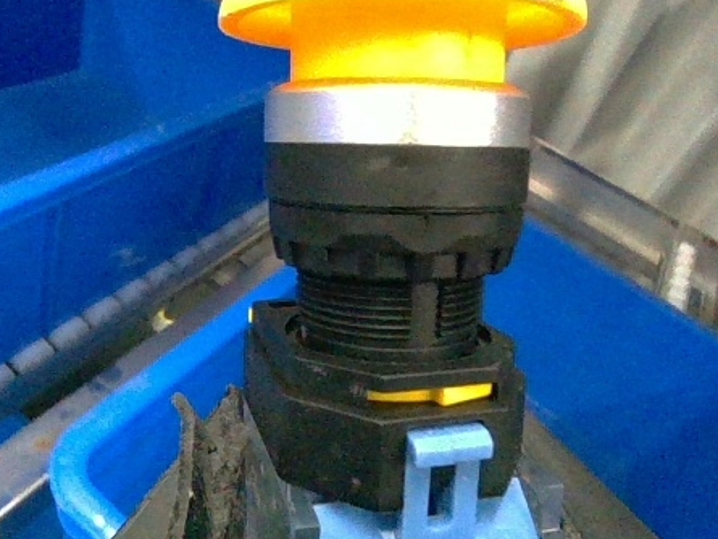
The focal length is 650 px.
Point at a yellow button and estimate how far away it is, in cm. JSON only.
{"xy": [383, 8], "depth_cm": 6.6}
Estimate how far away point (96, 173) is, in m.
0.427
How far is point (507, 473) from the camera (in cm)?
7.3
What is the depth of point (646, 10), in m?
0.964
